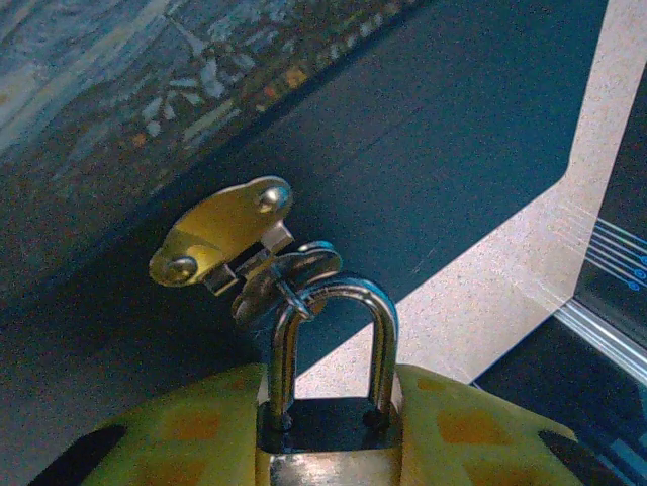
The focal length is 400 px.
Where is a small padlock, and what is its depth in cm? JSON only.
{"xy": [313, 440], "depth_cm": 7.1}
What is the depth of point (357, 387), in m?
0.51
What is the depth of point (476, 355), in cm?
70.9
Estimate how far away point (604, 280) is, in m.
0.71
